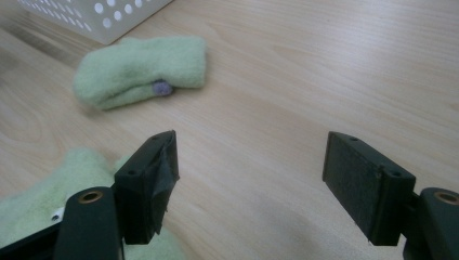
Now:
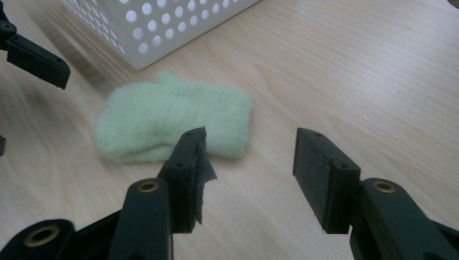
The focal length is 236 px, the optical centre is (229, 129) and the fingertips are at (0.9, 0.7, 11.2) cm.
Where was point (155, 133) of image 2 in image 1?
[127, 75]
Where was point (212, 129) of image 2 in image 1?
[175, 64]
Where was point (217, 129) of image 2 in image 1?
[178, 64]
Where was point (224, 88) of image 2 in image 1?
[181, 37]
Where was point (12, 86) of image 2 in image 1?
out of view
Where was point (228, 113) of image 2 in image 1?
[186, 52]
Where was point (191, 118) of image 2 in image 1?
[155, 59]
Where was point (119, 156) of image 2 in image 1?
[99, 101]
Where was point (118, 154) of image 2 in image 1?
[98, 98]
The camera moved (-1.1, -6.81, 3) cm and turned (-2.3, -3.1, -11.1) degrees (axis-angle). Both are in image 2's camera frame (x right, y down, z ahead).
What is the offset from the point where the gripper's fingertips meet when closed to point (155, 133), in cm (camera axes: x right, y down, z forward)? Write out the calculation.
Match in image 1: (127, 75)
Lens distortion: small
Corrected for the turn = (127, 75) rotated by (2.3, 3.1, 11.1) degrees = (154, 49)
Shift in y = 49 - 133 = -84 px
Pixels from centre = 49 - 129 = -80 px
Depth = (focal length * move down - pixels from centre * move ahead) / shift = (236 * (-6.81) - (-80) * 3) / (-84) = (-1607.16 - (-240)) / (-84) = -1367.16 / (-84) = 16.3 cm
Right of the camera = (x - centre x) * depth / focal length = (155 - 229) * 16.3 / 236 = -5.1 cm
Down from the camera = (y - centre y) * depth / focal length = (133 - 129) * 16.3 / 236 = 0.3 cm
From the fingertips = (right, down, depth) - fingertips = (-5.1, 0.3, 16.3) - (0.9, 0.7, 11.2) = (-6.0, -0.4, 5.1) cm
Would closing now pinch that exact spot? no
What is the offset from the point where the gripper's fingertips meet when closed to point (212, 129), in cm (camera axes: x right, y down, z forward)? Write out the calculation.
Match in image 1: (175, 64)
Lens distortion: small
Corrected for the turn = (175, 64) rotated by (2.3, 3.1, 11.1) degrees = (202, 46)
Shift in y = 46 - 129 = -83 px
Pixels from centre = 46 - 129 = -83 px
Depth = (focal length * move down - pixels from centre * move ahead) / shift = (236 * (-6.81) - (-83) * 3) / (-83) = (-1607.16 - (-249)) / (-83) = -1358.16 / (-83) = 16.4 cm
Right of the camera = (x - centre x) * depth / focal length = (212 - 229) * 16.4 / 236 = -1.2 cm
Down from the camera = (y - centre y) * depth / focal length = (129 - 129) * 16.4 / 236 = 0.0 cm
From the fingertips = (right, down, depth) - fingertips = (-1.2, 0.0, 16.4) - (0.9, 0.7, 11.2) = (-2.1, -0.7, 5.2) cm
Would closing now pinch that exact spot? no
